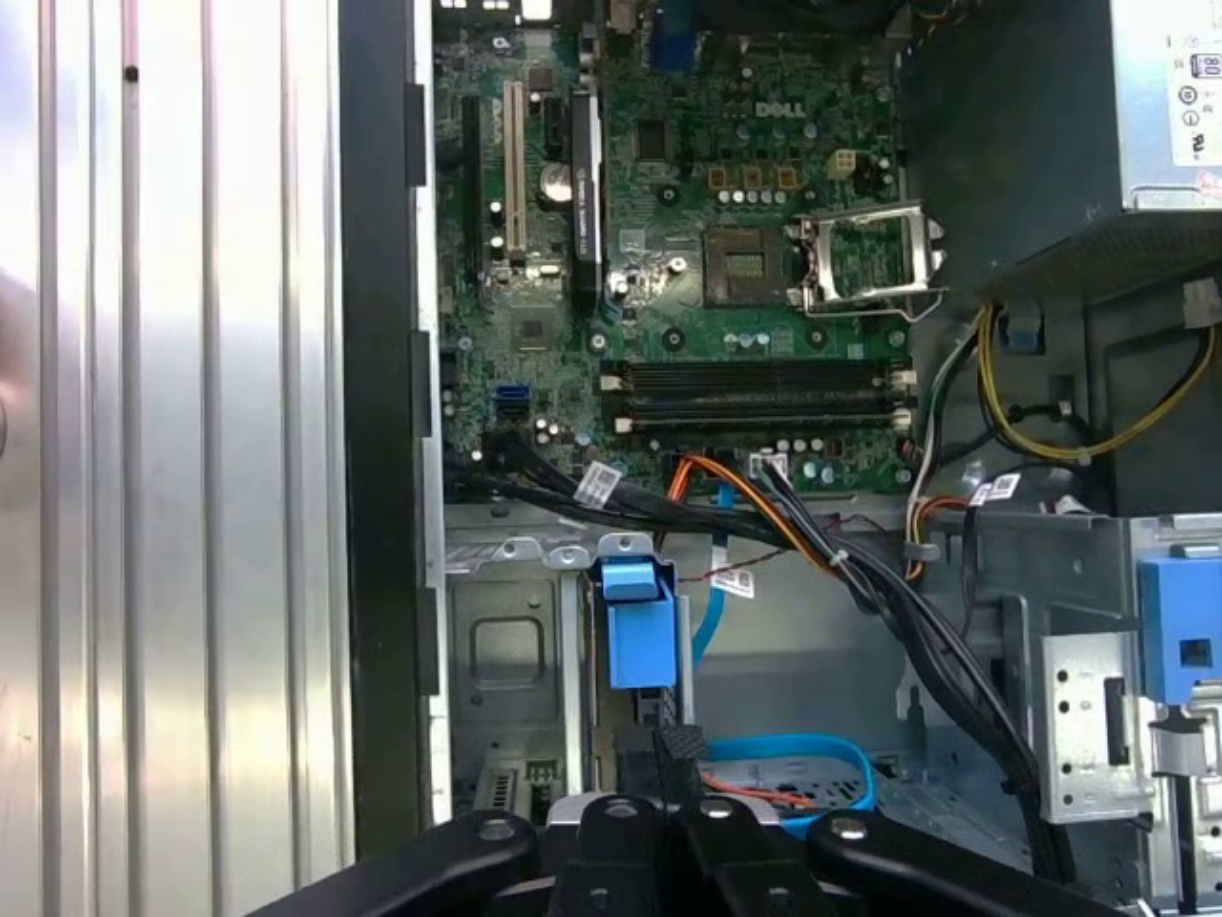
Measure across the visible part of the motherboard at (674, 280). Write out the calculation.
Physical size ~ 21.6 cm
Edges: (674, 48), (674, 467)
Size in the image = 467 - 48 = 419 px
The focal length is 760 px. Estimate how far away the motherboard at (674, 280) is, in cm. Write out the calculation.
Distance from the camera = focal length * physical size / size in the image = 760 * 21.6 / 419 = 39.2 cm
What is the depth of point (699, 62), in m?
0.39
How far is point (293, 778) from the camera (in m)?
0.38
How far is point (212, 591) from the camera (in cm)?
38.0
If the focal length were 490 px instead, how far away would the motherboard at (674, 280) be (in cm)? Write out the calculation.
Distance from the camera = focal length * physical size / size in the image = 490 * 21.6 / 419 = 25.3 cm
